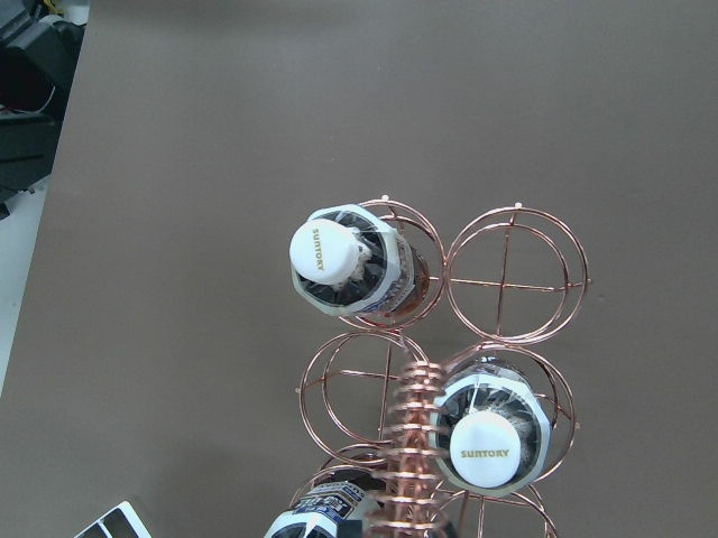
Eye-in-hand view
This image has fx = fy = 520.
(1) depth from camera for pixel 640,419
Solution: approximately 0.468 m
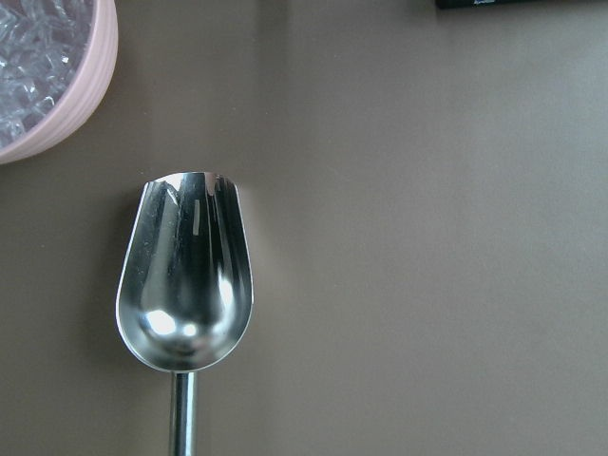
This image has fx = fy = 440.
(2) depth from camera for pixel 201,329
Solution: approximately 0.331 m
